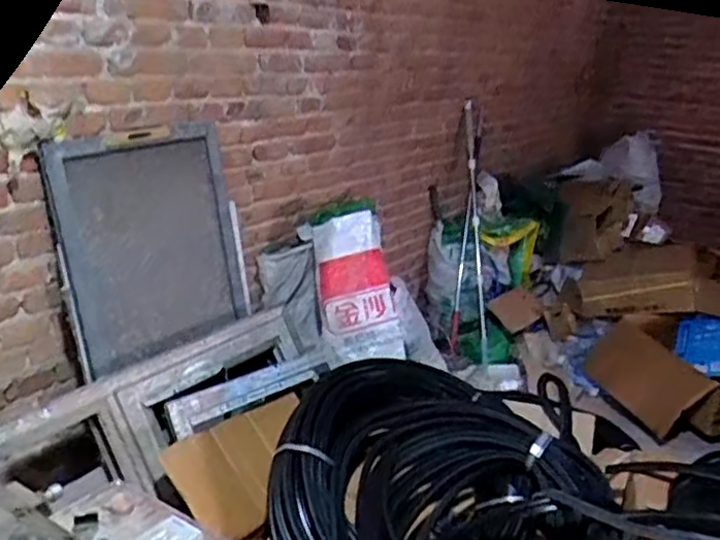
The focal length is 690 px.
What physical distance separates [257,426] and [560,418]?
30.52 inches

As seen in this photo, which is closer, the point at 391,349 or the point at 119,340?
the point at 119,340

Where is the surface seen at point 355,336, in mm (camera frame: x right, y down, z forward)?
(-15, 216, 2236)

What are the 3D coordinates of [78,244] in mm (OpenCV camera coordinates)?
(-674, -61, 1656)

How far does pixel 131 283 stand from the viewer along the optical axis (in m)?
1.772

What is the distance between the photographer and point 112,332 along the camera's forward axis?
1754mm

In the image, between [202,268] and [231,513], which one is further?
[202,268]

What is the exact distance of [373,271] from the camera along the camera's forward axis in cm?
222.3

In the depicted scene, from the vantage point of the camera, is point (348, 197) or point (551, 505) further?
point (348, 197)

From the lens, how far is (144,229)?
181.8 cm

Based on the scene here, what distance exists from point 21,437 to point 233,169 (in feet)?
3.550

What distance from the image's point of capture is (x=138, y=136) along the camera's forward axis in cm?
178.8

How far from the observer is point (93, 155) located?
1680 millimetres

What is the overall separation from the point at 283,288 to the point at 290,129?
0.563 m

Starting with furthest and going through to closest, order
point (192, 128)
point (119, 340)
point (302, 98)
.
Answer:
point (302, 98) → point (192, 128) → point (119, 340)

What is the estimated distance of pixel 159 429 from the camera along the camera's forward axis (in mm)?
1685

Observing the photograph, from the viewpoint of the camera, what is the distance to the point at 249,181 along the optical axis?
2307 mm

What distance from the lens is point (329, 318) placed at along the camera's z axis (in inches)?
88.22

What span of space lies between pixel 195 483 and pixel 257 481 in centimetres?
17.1

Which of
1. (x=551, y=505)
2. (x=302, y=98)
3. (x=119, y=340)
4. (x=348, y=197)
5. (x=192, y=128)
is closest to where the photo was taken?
(x=551, y=505)

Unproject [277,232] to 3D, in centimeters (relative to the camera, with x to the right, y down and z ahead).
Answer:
(-27.8, -12.8, 234.2)

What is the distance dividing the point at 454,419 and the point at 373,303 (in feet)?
2.238

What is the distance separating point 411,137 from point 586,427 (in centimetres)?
151.2
